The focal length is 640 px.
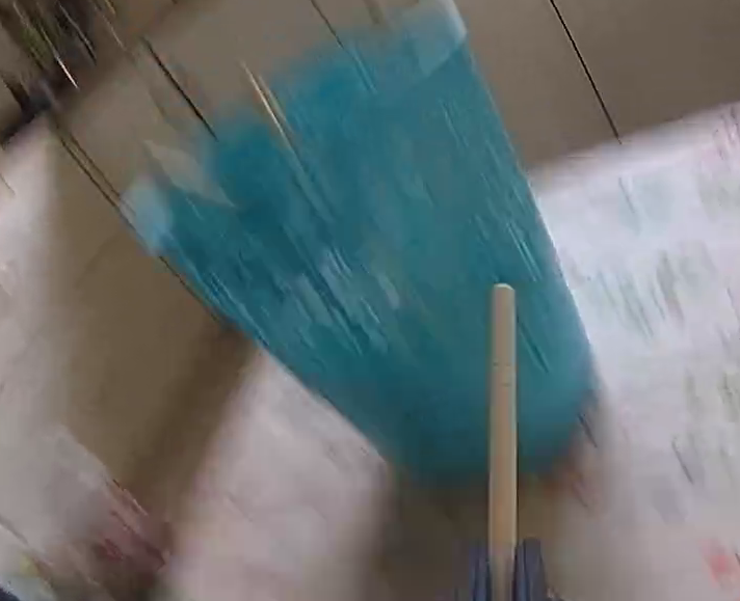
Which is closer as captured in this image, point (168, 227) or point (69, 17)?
point (168, 227)

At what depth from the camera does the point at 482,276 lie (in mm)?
201

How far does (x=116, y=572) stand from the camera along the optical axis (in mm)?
987

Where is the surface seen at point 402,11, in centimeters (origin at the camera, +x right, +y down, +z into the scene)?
(3.5, -50.0, 102.8)

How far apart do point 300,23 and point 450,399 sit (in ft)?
3.443

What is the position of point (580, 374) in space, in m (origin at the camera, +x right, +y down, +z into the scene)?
(0.083, 0.028, 0.242)

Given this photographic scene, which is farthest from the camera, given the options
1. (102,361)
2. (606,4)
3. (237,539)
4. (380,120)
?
(102,361)

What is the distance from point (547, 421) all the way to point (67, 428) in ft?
4.206

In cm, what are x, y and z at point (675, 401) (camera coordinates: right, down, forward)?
(11.2, 3.5, 21.4)

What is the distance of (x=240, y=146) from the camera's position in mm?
163

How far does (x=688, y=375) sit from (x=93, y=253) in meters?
1.461

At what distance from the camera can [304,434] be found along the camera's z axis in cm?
34.0

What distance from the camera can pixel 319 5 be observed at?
106.3 centimetres

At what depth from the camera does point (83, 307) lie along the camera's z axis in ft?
4.543

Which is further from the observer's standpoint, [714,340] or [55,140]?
[55,140]

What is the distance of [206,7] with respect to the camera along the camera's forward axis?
1.123 m

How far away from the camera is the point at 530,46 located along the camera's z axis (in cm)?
99.5

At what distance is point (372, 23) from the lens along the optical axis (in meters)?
1.057

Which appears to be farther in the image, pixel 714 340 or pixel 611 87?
pixel 611 87

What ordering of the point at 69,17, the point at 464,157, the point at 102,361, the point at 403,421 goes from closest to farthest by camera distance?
the point at 464,157 < the point at 403,421 < the point at 102,361 < the point at 69,17

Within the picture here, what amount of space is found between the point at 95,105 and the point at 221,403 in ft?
2.507

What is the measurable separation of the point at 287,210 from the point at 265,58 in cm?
110.5

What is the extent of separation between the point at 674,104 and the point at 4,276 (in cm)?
135.3
